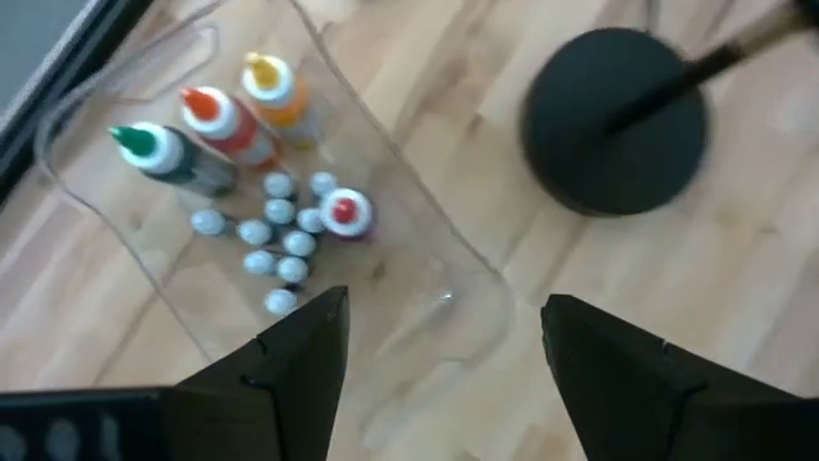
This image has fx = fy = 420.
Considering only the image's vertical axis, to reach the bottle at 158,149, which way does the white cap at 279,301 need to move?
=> Up.
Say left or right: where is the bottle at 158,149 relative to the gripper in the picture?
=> Left.
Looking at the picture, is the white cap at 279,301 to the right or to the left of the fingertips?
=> Left.
